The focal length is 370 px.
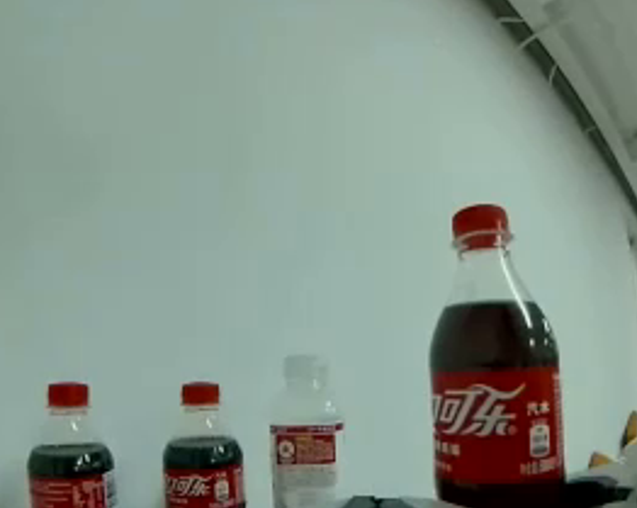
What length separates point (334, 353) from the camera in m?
0.526

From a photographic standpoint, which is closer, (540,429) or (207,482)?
(540,429)

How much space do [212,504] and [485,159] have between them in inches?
42.49

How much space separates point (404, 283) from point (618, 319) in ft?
6.750

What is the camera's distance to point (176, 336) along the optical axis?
1.335ft

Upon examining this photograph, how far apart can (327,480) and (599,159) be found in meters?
3.250

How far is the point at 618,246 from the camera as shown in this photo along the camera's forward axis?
2.205 m

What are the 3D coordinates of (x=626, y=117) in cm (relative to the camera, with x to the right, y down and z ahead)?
(232.4, -117.9, 226.4)

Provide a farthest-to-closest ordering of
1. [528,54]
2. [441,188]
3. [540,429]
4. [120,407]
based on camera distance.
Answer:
[528,54] > [441,188] > [120,407] > [540,429]

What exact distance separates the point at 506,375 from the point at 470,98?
3.765ft

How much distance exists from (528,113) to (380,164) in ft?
3.806

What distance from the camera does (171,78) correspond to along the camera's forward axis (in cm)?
49.0

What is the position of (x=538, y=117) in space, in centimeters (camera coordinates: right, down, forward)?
(99.0, -67.1, 151.2)

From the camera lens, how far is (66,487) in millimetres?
188

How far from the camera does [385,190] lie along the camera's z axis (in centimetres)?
69.5

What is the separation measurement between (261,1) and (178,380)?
2.124ft

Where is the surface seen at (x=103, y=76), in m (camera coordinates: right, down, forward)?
(-0.273, -0.230, 0.435)

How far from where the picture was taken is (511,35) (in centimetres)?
163.0

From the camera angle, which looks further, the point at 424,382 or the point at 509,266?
the point at 424,382

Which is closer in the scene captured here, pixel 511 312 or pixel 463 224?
pixel 511 312

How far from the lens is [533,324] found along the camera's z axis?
138mm

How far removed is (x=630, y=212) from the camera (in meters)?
3.162

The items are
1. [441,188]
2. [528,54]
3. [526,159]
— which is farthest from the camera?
[528,54]
